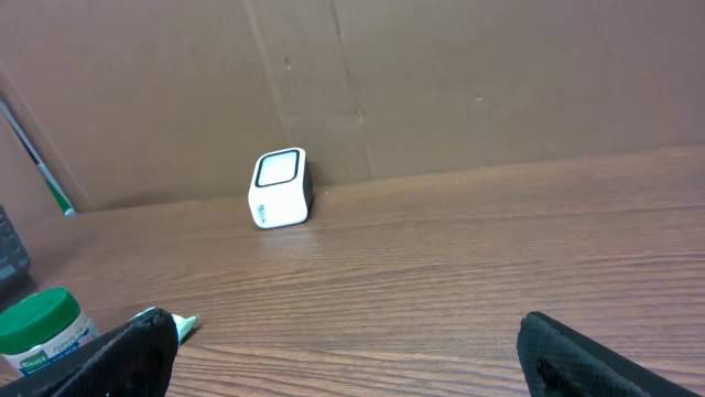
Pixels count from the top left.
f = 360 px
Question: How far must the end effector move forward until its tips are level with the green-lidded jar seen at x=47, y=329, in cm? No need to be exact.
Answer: Still 17 cm.

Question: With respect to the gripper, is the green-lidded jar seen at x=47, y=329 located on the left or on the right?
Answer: For the green-lidded jar seen at x=47, y=329, it's left.

